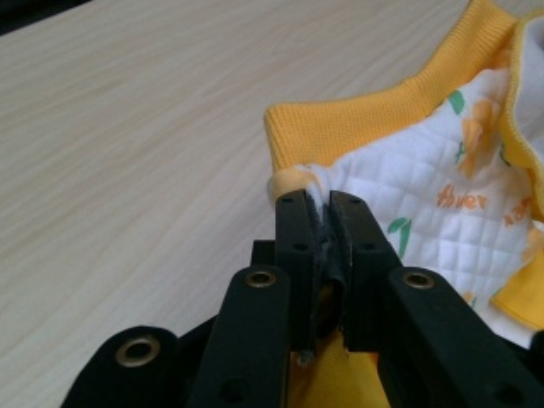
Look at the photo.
For this image, determine the depth of the spot at pixel column 240, row 334.
A: 4.9 inches
B: 2.3 inches
C: 1.0 inches
D: 0.5 inches
B
distance camera the spot at pixel column 374, row 249
A: 1.9 inches
B: 3.0 inches
B
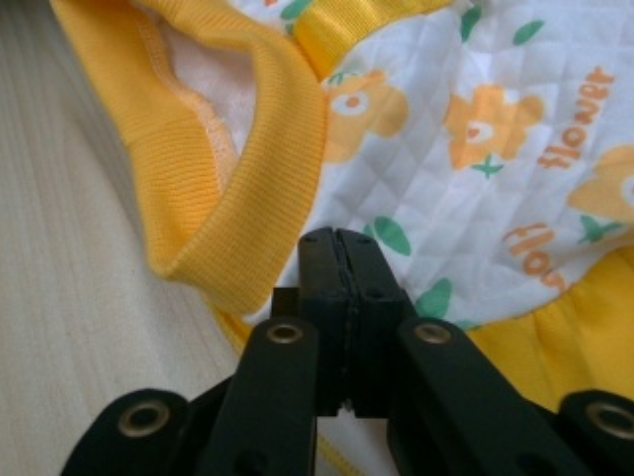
For this image, determine the depth of the garment at column 494, row 149.
A: 17.4 inches
B: 4.5 inches
C: 8.8 inches
B
distance camera the spot at pixel column 290, row 76
A: 4.0 inches
B: 1.7 inches
C: 2.6 inches
A
